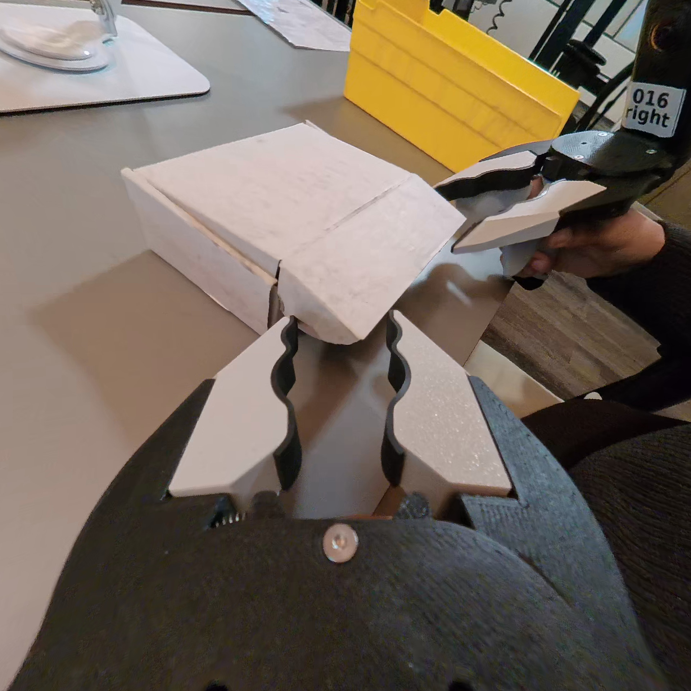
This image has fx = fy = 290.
Could you tell me how far apart the spot at x=591, y=477 and the spot at x=654, y=128 really are in centimetres? Answer in a sentence.

Measured point to point, the spot at x=591, y=477 and the spot at x=654, y=128 are 24.4 cm apart.

Tell me how far into the scene the spot at x=525, y=40 sits, measured from the camera. Measure in centimetres. Answer in a sentence.

The depth of the spot at x=525, y=40 is 479.0 cm.

Which is nearer to the camera, would you say: the spot at x=595, y=315 or the spot at x=654, y=128? Answer in a sentence.

Of the spot at x=595, y=315 and the spot at x=654, y=128, the one in front from the camera's view is the spot at x=654, y=128.

Find the real distance, not the image one, between the spot at x=595, y=315 and the spot at x=525, y=40. Measure in centimetres. Answer in a sentence.

The actual distance between the spot at x=595, y=315 and the spot at x=525, y=40 is close to 592.1 cm.

From the camera, how far is the spot at x=591, y=477 in centimetres? Answer in a sentence.

Relative to the camera, the spot at x=591, y=477 sits at a depth of 20.5 cm.

13 cm: is the spot at x=236, y=145 farther than that from the camera? Write 1 for yes and 0 for no.

1

Looking at this photo, what's the depth of the spot at x=450, y=334 in centimetres? Answer in a sentence.

The estimated depth of the spot at x=450, y=334 from the camera is 24.0 cm.

